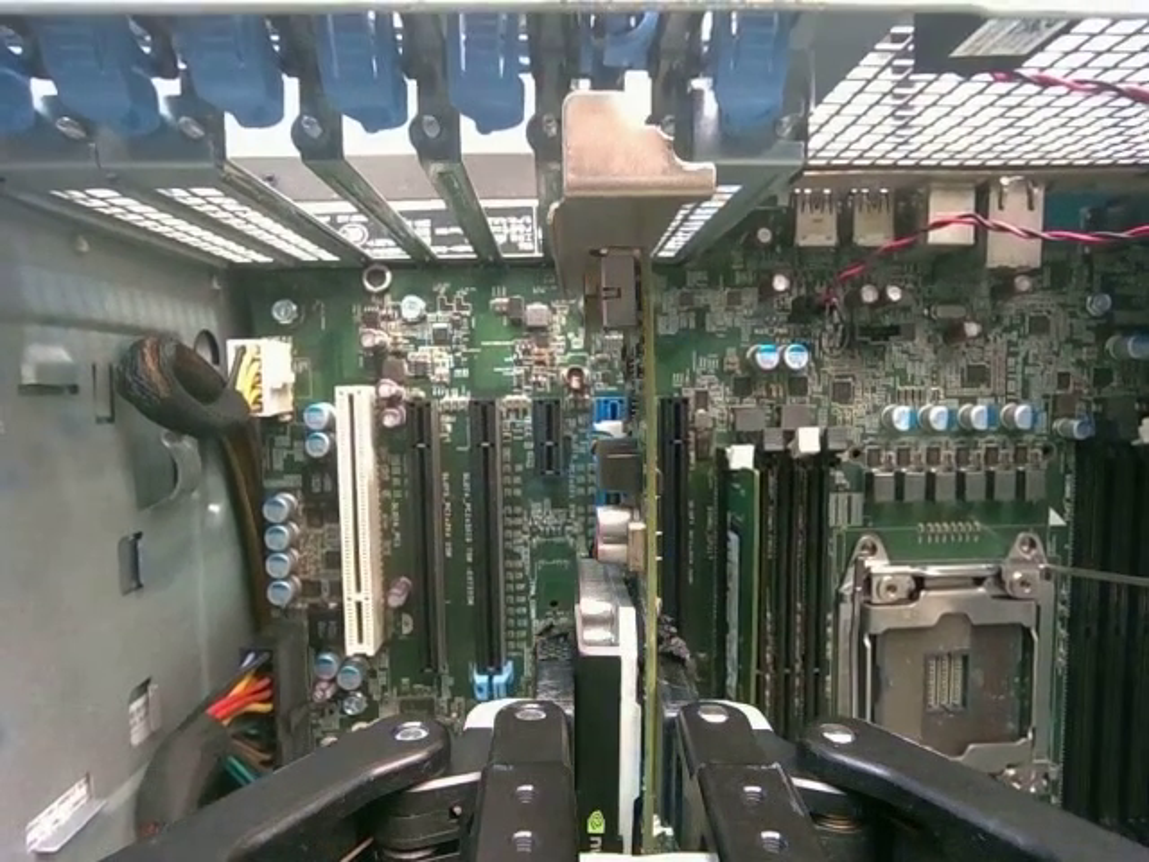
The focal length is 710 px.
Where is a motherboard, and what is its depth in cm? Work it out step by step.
Position in the image: (868, 431)
Edge pixels: (264, 453), (1071, 515)
Apparent span = √((1071 - 264)² + (515 - 453)²) = 809 px
Physical span ≈ 27.4 cm
Distance from the camera = focal length · physical span / apparent span = 710 · 27.4 / 809 = 24.0 cm
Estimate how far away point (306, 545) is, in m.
0.234
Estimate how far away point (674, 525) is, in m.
0.234
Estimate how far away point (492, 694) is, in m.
0.231
